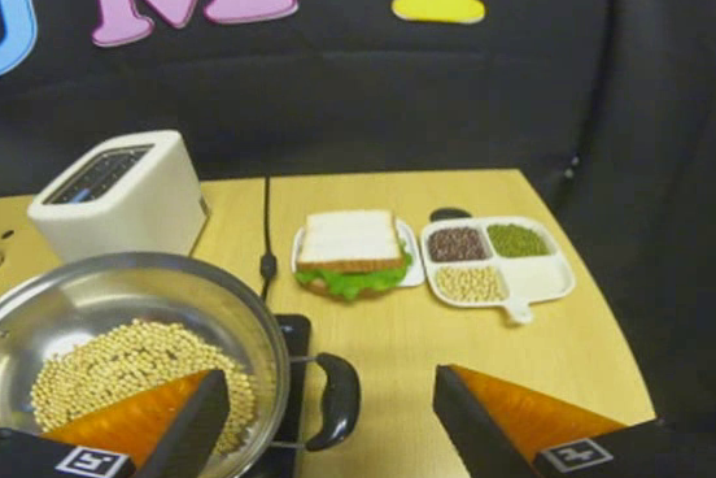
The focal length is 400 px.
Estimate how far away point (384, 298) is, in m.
0.367
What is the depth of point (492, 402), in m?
0.107
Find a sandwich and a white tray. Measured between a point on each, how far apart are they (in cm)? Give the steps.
Sandwich: pixel (354, 261), depth ~ 35.0 cm
White tray: pixel (538, 277), depth ~ 34.7 cm
Difference in the image plane ~ 18.8 cm
Depth difference = 35.0 - 34.7 = 0.3 cm
Straight-line distance = sqrt(difference in the image plane**2 + depth difference**2) = sqrt(18.8**2 + 0.3**2) = 18.8 cm
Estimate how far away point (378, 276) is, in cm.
35.5
